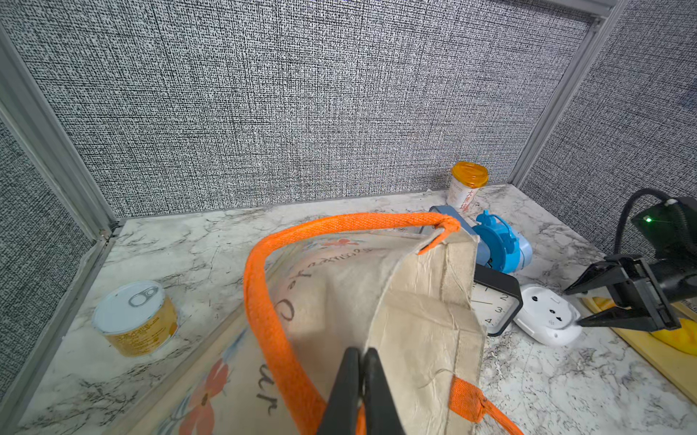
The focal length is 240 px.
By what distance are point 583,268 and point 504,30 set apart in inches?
22.00

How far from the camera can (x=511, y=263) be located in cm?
45.2

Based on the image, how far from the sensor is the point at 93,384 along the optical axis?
300 millimetres

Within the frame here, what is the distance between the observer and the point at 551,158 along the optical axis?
76.9cm

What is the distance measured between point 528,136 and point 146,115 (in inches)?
40.49

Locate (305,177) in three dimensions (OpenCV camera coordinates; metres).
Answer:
(-0.128, -0.108, 0.622)

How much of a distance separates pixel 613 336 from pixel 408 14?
2.282ft

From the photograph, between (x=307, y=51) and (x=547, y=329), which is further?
(x=307, y=51)

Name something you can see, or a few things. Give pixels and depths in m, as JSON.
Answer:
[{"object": "tin can", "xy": [136, 318], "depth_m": 0.306}]

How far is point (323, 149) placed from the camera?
0.60m

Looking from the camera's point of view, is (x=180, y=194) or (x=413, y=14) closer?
(x=413, y=14)

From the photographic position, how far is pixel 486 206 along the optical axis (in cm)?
71.1

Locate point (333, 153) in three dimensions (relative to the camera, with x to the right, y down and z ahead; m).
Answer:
(-0.057, -0.162, 0.612)

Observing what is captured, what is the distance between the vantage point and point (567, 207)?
2.440ft

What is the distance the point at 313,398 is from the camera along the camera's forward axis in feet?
0.29

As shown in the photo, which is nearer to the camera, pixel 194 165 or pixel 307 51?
pixel 307 51

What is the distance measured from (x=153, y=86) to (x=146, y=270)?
303mm

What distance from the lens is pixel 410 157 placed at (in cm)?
69.9
